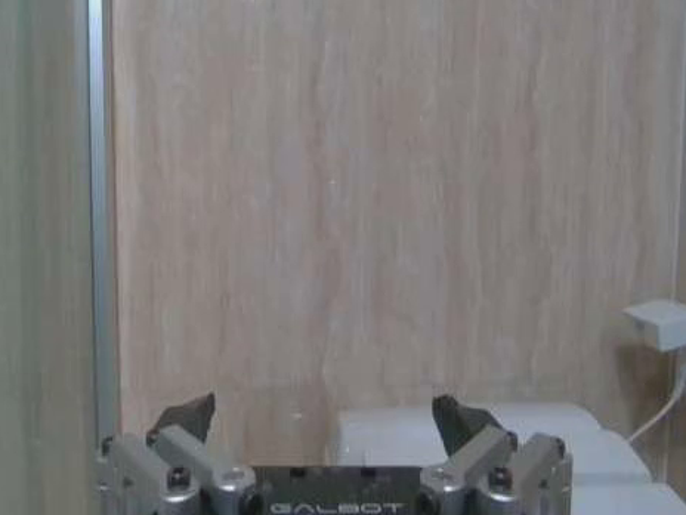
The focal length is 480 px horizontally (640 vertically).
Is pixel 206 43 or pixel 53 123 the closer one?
pixel 53 123

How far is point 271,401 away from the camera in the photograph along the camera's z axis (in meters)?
0.876

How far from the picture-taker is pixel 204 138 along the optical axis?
846 millimetres

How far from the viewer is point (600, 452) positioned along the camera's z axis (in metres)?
0.686

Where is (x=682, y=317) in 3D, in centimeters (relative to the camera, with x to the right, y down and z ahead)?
(56.6, 7.5, 84.0)

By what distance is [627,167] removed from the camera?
3.137 ft

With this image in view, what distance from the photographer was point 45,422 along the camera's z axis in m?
0.725

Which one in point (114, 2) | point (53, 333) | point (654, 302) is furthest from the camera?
point (654, 302)

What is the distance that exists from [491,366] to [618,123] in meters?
0.422

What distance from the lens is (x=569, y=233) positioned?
0.946m

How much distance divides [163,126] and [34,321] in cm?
32.5

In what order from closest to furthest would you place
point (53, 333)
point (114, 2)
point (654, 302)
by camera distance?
point (53, 333) < point (114, 2) < point (654, 302)

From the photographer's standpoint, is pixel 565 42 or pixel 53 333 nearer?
pixel 53 333

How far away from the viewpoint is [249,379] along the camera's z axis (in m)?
0.869

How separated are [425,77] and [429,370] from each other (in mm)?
408

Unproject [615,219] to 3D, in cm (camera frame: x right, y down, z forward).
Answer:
(52.3, -5.4, 95.9)

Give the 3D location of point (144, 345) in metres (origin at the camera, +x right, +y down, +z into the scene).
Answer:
(-0.359, 0.120, 0.841)

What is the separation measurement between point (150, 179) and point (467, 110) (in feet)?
1.925

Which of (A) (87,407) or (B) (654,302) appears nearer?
(A) (87,407)

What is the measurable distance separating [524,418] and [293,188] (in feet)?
1.574

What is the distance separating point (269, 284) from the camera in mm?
866

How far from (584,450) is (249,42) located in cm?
72.6

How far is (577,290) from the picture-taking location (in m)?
0.956
